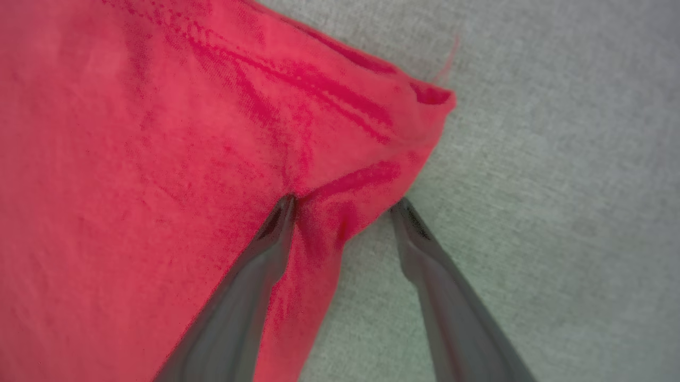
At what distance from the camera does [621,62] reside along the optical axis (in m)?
0.083

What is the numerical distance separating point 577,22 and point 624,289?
0.105 m

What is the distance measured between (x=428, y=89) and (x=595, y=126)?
0.061m

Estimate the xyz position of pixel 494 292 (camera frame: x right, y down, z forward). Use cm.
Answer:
(5.9, 4.0, 9.7)

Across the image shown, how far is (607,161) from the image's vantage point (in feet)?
0.289

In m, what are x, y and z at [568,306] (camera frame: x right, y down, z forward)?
(0.092, 0.048, 0.099)

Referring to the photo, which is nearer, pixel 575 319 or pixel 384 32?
pixel 384 32

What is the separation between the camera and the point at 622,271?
0.097 m

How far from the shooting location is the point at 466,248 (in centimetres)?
9.3

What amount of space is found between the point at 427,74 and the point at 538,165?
0.165ft

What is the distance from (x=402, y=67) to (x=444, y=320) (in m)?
0.074

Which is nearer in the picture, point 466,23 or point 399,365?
point 466,23

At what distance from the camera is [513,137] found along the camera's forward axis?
0.282 ft

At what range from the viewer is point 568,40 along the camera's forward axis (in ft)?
0.267

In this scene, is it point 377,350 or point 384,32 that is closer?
point 384,32

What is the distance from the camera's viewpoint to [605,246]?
3.71 inches

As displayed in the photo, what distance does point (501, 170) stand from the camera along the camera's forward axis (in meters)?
0.088

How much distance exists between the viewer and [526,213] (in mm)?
91

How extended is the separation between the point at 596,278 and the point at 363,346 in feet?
0.315

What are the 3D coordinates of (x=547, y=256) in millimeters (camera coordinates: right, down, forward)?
(78, 26, 94)
